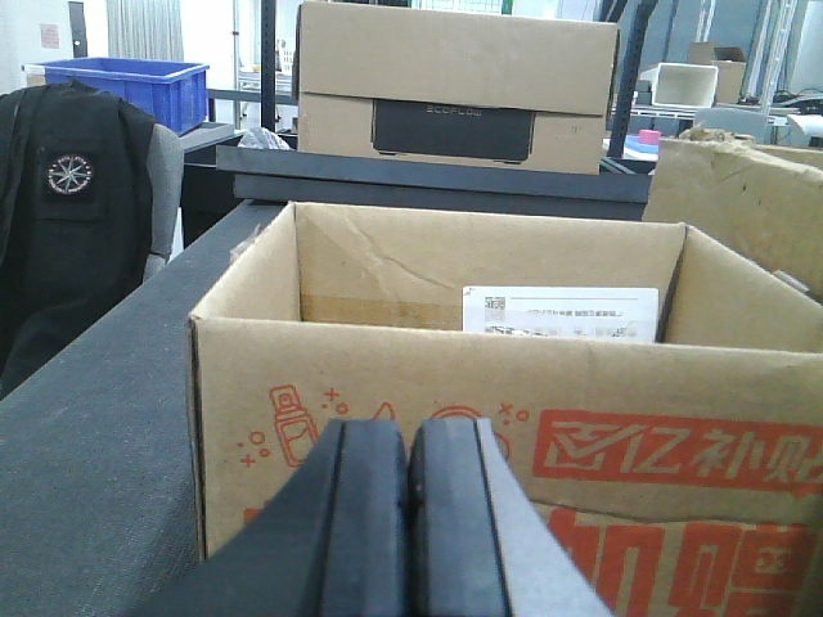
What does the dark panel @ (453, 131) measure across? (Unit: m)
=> 0.074 m.
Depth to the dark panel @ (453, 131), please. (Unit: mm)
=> 972 mm.
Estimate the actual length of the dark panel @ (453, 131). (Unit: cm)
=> 24.8 cm.
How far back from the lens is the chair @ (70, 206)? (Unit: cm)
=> 104.6 cm.
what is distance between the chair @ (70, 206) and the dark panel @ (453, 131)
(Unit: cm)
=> 63.6 cm.
